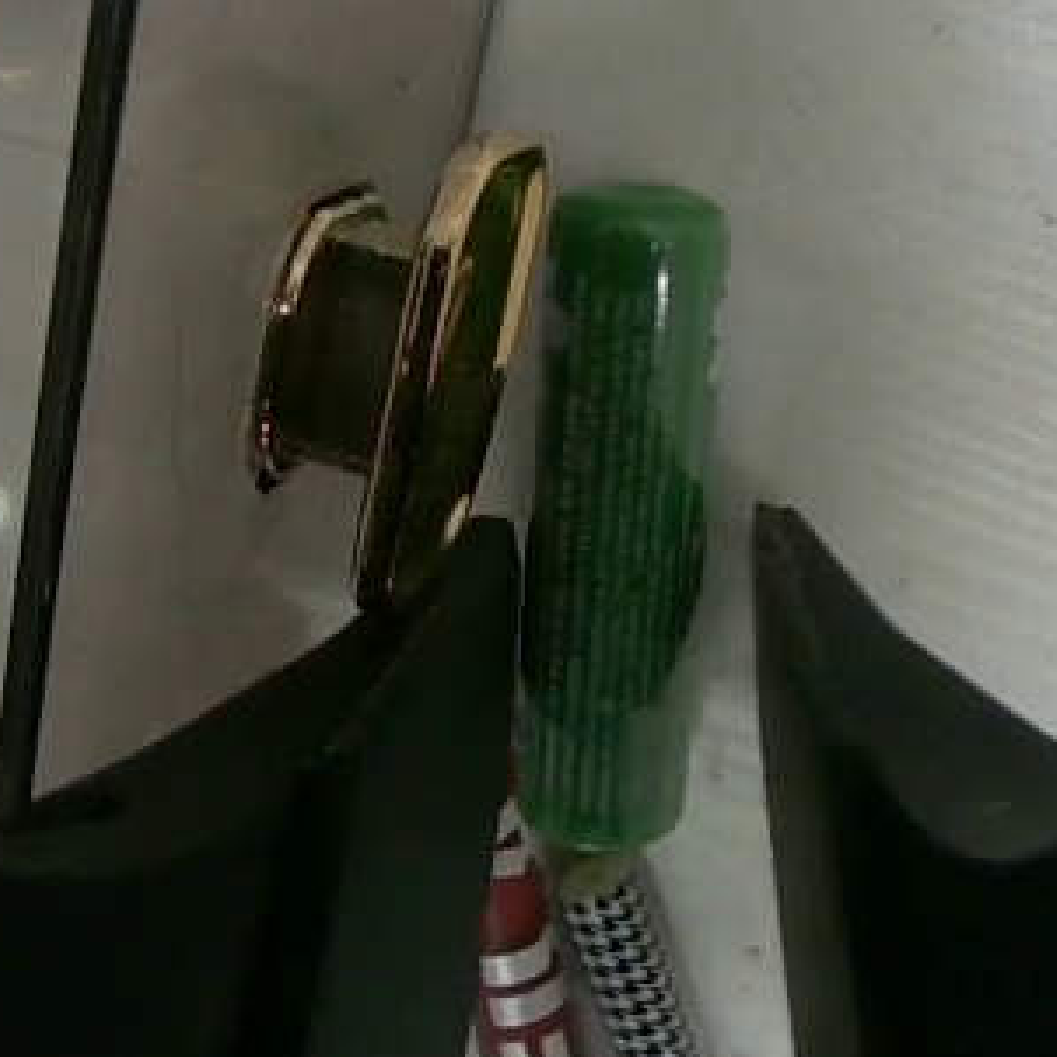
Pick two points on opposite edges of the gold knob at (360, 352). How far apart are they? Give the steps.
Actual size ≈ 1.9 cm
Endpoints: (269, 327), (502, 391)
Apparent size = √((502 - 269)² + (391 - 327)²) = 242 px
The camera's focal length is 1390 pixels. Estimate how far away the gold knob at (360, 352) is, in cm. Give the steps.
Depth = focal length × actual size / apparent size = 1390 × 1.9 / 242 = 10.9 cm
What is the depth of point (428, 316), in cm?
10.5
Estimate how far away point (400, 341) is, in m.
0.11
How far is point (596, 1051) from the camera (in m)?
0.17
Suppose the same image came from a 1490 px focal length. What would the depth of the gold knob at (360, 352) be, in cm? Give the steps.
Depth = focal length × actual size / apparent size = 1490 × 1.9 / 242 = 11.7 cm
